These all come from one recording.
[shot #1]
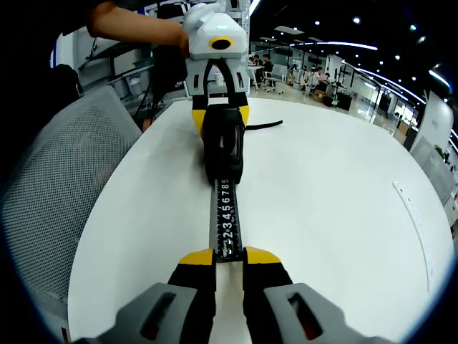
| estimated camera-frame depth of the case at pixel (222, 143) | 163 mm |
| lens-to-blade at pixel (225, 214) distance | 142 mm |
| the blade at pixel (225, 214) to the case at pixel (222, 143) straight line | 76 mm |
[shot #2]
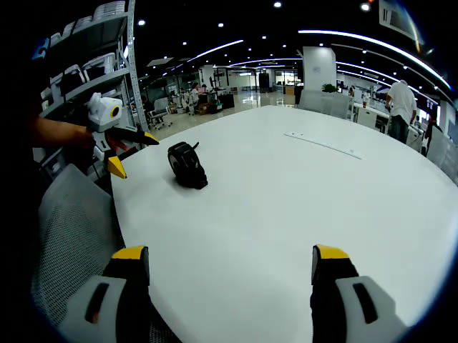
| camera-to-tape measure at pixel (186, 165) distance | 299 mm |
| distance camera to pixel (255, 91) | 5490 mm |
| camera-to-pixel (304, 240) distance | 188 mm |
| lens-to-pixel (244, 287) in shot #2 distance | 145 mm |
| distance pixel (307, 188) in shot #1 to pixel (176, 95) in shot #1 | 1045 mm |
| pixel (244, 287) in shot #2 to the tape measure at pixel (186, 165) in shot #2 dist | 244 mm |
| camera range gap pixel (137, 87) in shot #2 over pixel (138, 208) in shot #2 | 485 mm |
